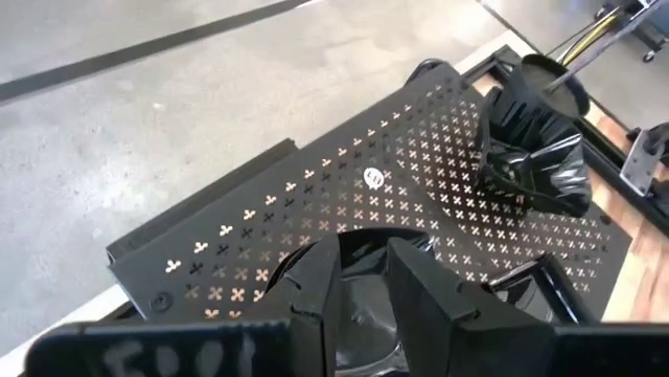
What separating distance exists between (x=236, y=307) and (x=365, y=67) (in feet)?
5.72

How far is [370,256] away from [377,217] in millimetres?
48

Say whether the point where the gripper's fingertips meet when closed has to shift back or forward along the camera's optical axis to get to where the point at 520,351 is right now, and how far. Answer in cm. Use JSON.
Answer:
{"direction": "back", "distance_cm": 6.7}

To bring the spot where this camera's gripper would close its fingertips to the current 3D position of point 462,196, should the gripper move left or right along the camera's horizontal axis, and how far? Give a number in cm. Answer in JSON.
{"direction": "right", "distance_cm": 8.4}

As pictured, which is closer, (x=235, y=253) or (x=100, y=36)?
(x=235, y=253)

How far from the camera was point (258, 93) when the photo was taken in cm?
146.7

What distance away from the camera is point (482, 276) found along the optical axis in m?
0.23

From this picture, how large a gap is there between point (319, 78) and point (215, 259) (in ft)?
5.10

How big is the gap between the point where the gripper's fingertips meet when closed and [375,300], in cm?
7.2

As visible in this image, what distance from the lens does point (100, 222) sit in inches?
41.37

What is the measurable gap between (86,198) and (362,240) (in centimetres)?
120.7

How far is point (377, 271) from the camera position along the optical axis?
0.18 m

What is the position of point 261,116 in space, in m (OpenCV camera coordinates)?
(-0.316, -0.313, 1.415)

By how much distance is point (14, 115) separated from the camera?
1.12m

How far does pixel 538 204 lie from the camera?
9.44 inches

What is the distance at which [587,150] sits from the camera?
0.58 meters

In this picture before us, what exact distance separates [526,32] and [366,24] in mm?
1317

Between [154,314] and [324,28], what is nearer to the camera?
[154,314]

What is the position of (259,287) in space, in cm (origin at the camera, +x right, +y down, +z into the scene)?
(-4.2, 5.1, 18.1)

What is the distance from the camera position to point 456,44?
211.6 cm

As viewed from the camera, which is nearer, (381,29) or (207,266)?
(207,266)

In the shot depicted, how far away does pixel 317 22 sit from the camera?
71.22 inches

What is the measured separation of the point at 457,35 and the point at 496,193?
2.26 m

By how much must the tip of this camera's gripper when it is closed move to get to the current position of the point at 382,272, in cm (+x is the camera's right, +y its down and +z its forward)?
(1.3, 2.3, 6.8)

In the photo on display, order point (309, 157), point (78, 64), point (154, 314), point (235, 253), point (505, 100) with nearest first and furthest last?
point (154, 314) < point (235, 253) < point (309, 157) < point (505, 100) < point (78, 64)

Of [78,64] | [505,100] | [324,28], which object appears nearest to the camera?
[505,100]

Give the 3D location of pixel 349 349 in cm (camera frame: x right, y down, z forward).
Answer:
(0.6, 7.4, 15.9)
